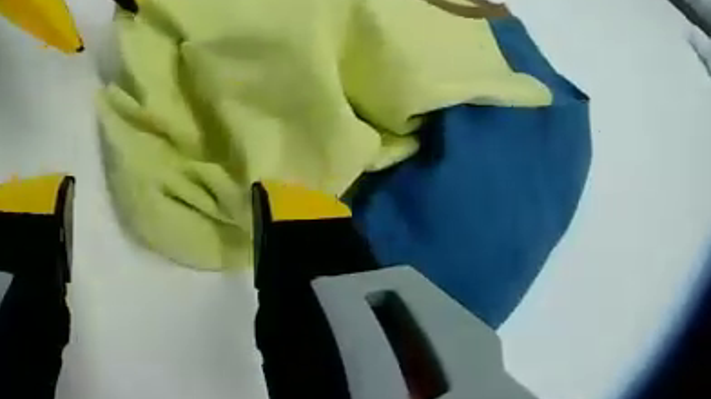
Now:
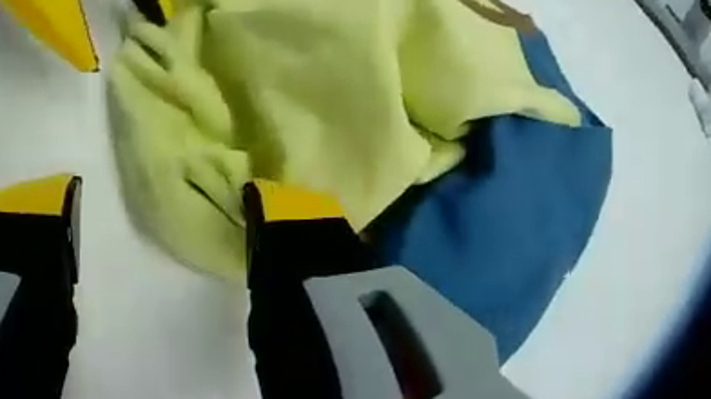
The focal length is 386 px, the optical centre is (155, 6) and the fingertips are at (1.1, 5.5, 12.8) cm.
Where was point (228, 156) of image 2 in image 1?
[202, 169]
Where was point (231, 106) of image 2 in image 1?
[202, 129]
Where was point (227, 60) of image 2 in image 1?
[197, 84]
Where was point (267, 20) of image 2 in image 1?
[231, 44]
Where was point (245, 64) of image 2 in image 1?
[211, 85]
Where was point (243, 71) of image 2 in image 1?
[210, 92]
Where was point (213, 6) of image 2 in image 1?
[184, 38]
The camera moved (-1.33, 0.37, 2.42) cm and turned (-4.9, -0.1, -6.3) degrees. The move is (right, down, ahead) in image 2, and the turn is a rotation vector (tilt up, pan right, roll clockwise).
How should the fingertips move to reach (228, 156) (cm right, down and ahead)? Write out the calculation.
Same point in image 1: (202, 169)
Lens distortion: small
With the camera's turn undone = (202, 169) rotated by (4.9, 0.1, 6.3) degrees = (185, 135)
Parallax in x = 185 - 228 = -43 px
Pixels from centre = 185 - 155 = 30 px
Depth = (focal length × move right - pixels from centre × move ahead) / parallax = (386 × (-1.33) - 30 × 2.42) / (-43) = (-513.38 - 72.6) / (-43) = -585.98 / (-43) = 13.6 cm
Right of the camera ≈ 2.7 cm
Down from the camera ≈ 5.6 cm
From the fingertips = (right, down, depth) - fingertips = (2.7, 5.6, 13.6) - (1.1, 5.5, 12.8) = (1.6, 0.1, 0.8) cm
Between the fingers? maybe
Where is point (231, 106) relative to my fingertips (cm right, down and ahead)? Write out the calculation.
Same point in image 1: (202, 129)
Lens distortion: small
With the camera's turn undone = (202, 129) rotated by (4.9, 0.1, 6.3) degrees = (190, 98)
Parallax in x = 190 - 231 = -41 px
Pixels from centre = 190 - 155 = 35 px
Depth = (focal length × move right - pixels from centre × move ahead) / parallax = (386 × (-1.33) - 35 × 2.42) / (-41) = (-513.38 - 84.7) / (-41) = -598.08 / (-41) = 14.6 cm
Right of the camera ≈ 3.0 cm
Down from the camera ≈ 3.9 cm
From the fingertips = (right, down, depth) - fingertips = (3.0, 3.9, 14.6) - (1.1, 5.5, 12.8) = (1.9, -1.6, 1.8) cm
Between the fingers? no
